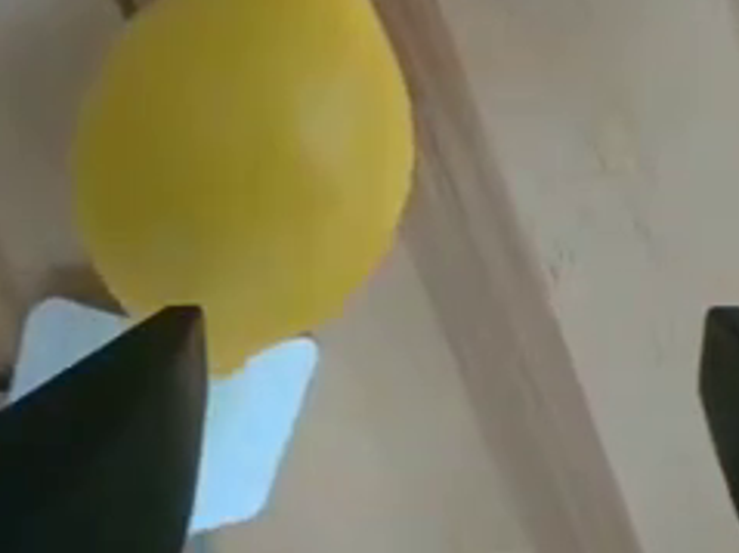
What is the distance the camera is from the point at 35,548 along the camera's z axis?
66 millimetres

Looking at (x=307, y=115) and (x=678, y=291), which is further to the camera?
(x=678, y=291)

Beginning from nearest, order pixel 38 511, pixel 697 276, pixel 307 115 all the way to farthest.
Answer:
pixel 38 511 → pixel 307 115 → pixel 697 276

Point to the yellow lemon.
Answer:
[245, 149]

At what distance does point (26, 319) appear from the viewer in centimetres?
16.3

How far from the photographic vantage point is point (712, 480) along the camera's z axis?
202 millimetres

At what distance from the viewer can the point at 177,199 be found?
12.8 cm

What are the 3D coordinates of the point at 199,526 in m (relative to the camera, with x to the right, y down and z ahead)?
(-0.030, 0.044, 0.183)

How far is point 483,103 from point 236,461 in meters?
0.075

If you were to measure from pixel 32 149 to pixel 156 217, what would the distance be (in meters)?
0.034

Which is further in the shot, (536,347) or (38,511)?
(536,347)

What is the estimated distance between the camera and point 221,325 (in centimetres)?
13.6

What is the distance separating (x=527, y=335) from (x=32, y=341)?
3.28 inches

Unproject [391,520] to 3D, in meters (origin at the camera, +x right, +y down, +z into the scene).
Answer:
(0.004, 0.045, 0.192)

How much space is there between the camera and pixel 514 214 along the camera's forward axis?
0.558 feet

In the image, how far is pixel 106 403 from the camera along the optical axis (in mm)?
82

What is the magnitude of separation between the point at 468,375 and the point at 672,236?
4.4 centimetres

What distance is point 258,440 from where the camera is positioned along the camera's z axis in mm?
179
